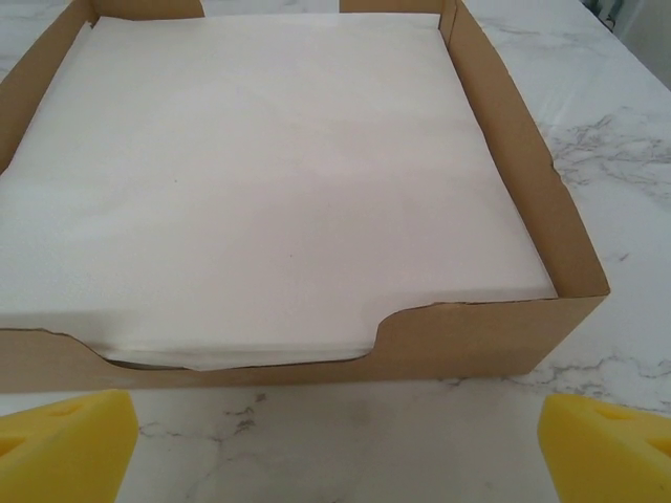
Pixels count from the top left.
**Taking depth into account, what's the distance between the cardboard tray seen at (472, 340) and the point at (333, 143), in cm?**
9.6 centimetres

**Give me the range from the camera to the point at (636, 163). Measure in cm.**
23.2 centimetres

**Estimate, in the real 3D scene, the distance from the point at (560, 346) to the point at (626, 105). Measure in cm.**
19.7 centimetres

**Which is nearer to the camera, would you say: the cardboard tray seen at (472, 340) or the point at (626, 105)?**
the cardboard tray seen at (472, 340)

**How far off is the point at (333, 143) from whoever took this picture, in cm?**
17.3 centimetres

